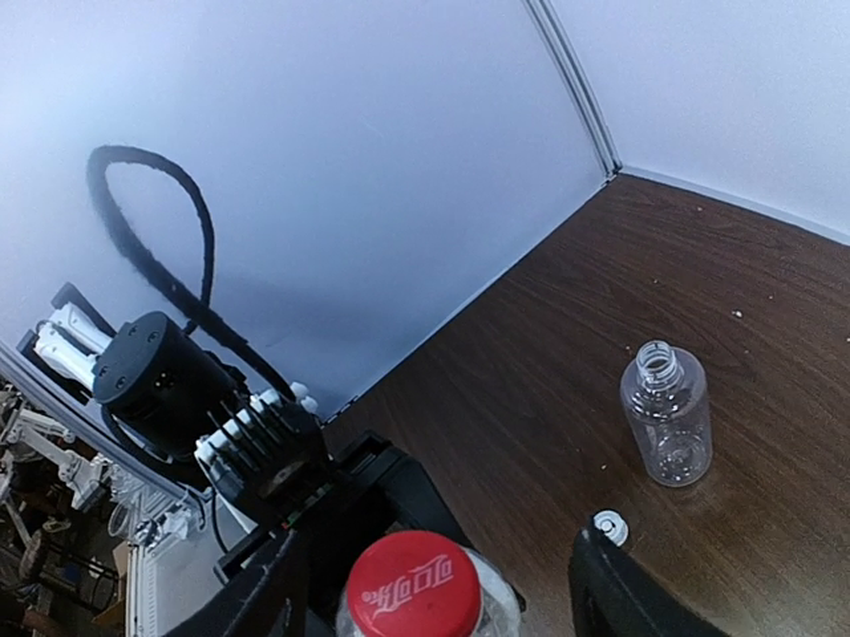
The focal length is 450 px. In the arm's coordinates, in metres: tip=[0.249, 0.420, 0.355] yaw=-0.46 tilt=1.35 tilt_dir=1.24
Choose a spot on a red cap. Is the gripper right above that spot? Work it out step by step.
Red cap: at (413, 587)
Spot straight below the gripper: (438, 557)
Offset right in the image ≈ 0.000 m
Offset up in the image ≈ -0.010 m
Image right, in the arm's axes = (cos(yaw), sin(yaw)) = (cos(-0.46), sin(-0.46)) = (0.896, -0.444)
Image up, in the arm's axes = (-sin(yaw), cos(yaw)) = (0.444, 0.896)
Move = offset right * image right + offset up * image up = 0.000 * (0.896, -0.444) + (-0.010) * (0.444, 0.896) = (-0.004, -0.009) m
Target = tip + move = (0.249, 0.420) + (-0.004, -0.009) = (0.245, 0.411) m
Distance to move = sqrt((-0.004)^2 + (-0.009)^2) = 0.010 m
Lined up (within 0.02 m)? 0.010 < 0.02, so yes
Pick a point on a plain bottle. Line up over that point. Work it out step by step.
Plain bottle: at (667, 416)
Spot straight below the gripper: (438, 557)
Offset right in the image ≈ 0.072 m
Offset up in the image ≈ 0.142 m
Image right, in the arm's axes = (cos(yaw), sin(yaw)) = (cos(-0.46), sin(-0.46)) = (0.896, -0.444)
Image up, in the arm's axes = (-sin(yaw), cos(yaw)) = (0.444, 0.896)
Move = offset right * image right + offset up * image up = 0.072 * (0.896, -0.444) + 0.142 * (0.444, 0.896) = (0.128, 0.095) m
Target = tip + move = (0.249, 0.420) + (0.128, 0.095) = (0.377, 0.515) m
Distance to move = sqrt(0.128^2 + 0.095^2) = 0.159 m
Already lined up (within 0.02 m)? 0.159 >= 0.02, so no
